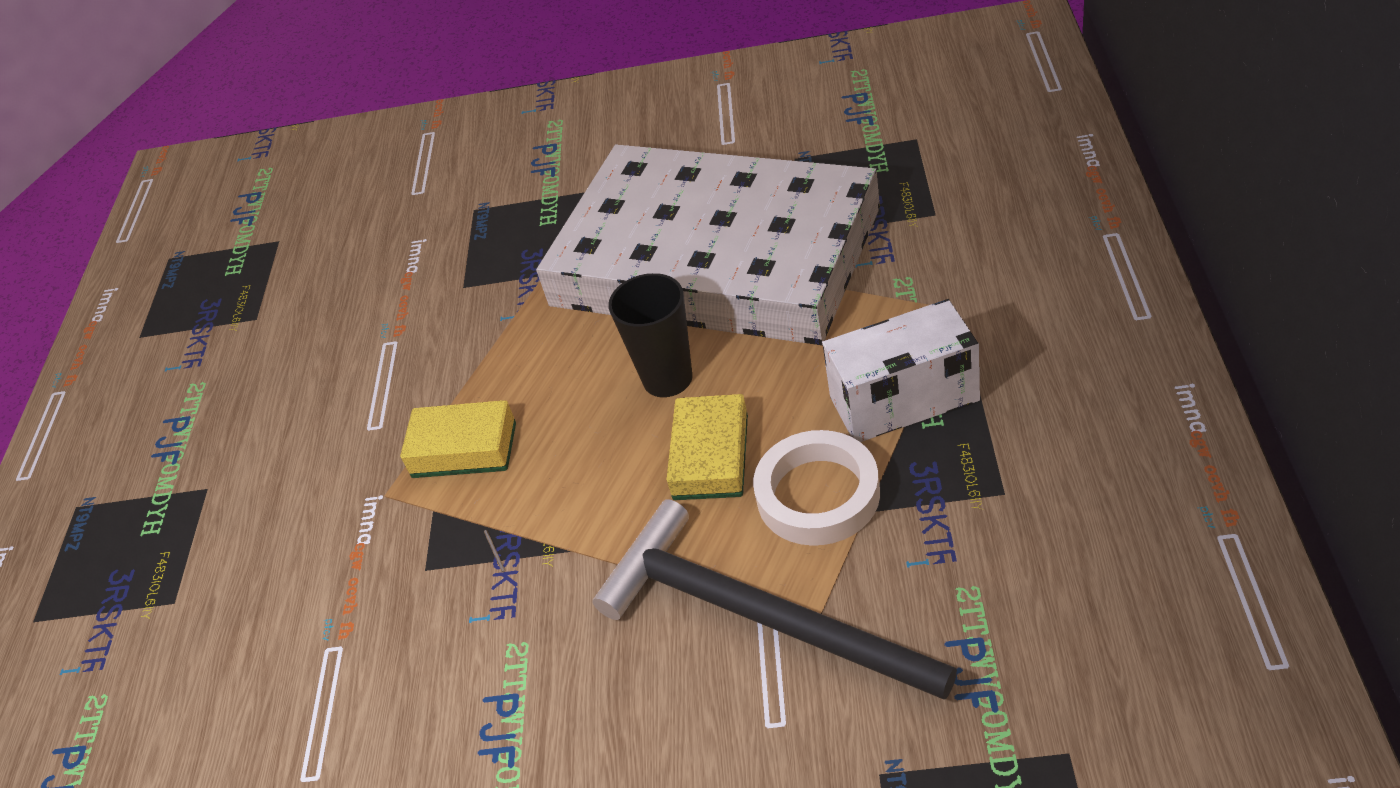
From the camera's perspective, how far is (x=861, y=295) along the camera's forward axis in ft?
4.182

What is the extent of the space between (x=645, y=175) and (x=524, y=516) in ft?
1.368

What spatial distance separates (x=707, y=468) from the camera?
3.676 feet

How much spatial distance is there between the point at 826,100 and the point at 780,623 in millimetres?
719

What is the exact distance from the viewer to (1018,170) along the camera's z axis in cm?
136.4

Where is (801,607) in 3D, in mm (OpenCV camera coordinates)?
(79, 167, 1017)

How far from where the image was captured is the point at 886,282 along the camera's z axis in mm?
1284

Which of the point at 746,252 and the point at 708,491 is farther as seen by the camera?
the point at 746,252

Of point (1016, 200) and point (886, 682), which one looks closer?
point (886, 682)

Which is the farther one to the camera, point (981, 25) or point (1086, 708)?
point (981, 25)

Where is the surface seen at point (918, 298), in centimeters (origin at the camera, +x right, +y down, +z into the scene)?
(21.2, -9.3, 126.1)

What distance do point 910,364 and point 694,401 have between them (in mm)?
201

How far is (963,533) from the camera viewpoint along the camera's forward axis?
3.504 feet

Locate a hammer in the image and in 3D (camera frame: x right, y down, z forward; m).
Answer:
[759,606], at (0.047, 0.167, 1.023)

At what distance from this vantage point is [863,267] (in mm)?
1304

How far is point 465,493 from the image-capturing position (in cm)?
118.8

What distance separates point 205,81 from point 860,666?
9.823 ft

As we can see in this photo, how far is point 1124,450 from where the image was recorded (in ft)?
3.598
